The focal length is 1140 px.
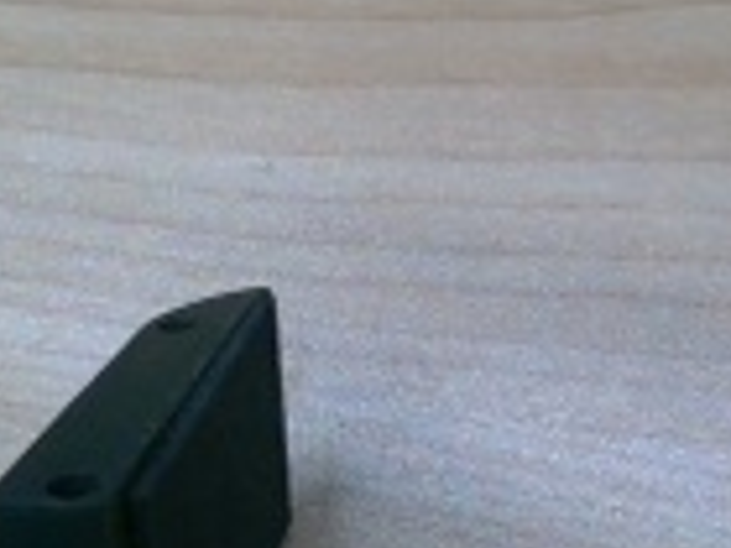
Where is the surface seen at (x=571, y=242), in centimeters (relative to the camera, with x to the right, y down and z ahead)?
(2.2, -0.3, 11.8)

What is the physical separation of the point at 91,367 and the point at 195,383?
0.043 meters

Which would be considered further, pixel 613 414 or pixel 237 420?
pixel 613 414

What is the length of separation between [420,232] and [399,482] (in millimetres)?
28

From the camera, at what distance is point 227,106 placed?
0.439ft

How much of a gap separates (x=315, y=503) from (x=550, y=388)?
2.5 cm

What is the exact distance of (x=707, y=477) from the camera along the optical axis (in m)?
0.103

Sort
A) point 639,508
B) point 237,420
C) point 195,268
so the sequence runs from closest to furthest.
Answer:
point 237,420 → point 639,508 → point 195,268

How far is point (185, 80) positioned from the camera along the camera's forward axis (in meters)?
0.137

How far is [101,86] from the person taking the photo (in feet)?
0.452

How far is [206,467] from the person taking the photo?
0.077 metres

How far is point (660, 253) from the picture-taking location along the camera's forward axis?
0.116m

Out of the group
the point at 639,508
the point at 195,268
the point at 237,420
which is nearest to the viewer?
the point at 237,420

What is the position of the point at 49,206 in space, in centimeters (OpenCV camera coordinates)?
(-3.3, -0.7, 13.0)

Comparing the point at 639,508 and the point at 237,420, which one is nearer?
the point at 237,420

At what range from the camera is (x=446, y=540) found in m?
0.103

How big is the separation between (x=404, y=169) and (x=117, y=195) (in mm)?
31

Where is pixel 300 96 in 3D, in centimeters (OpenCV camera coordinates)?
(-0.7, -2.0, 13.4)

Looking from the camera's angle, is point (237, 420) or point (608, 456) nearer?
point (237, 420)

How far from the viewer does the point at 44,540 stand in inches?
2.59

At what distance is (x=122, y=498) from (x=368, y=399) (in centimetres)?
4.8

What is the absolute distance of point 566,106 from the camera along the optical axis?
12.8cm
